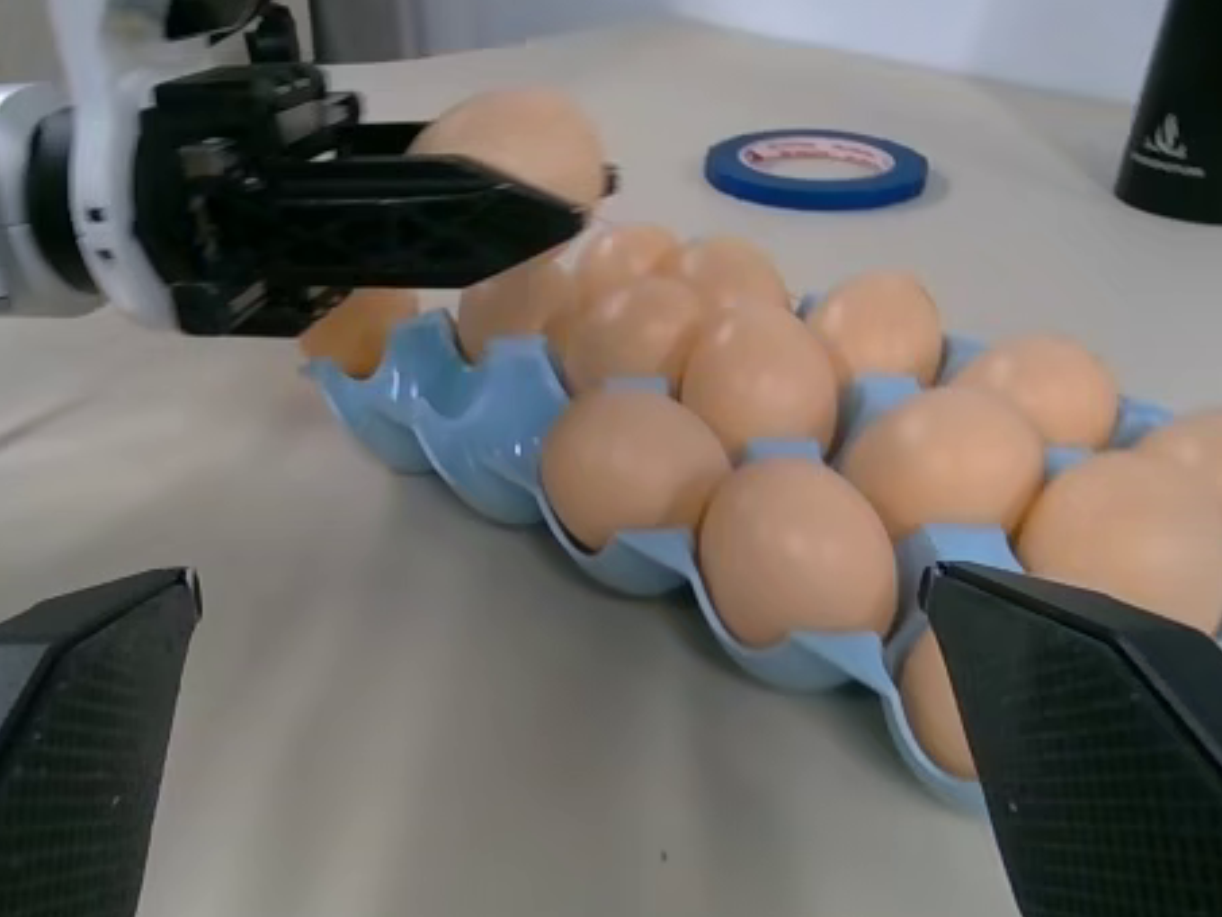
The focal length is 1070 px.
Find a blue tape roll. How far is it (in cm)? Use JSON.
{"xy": [737, 165], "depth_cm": 58.1}
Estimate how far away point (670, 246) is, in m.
0.363
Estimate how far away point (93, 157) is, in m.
0.251
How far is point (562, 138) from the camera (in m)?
0.253
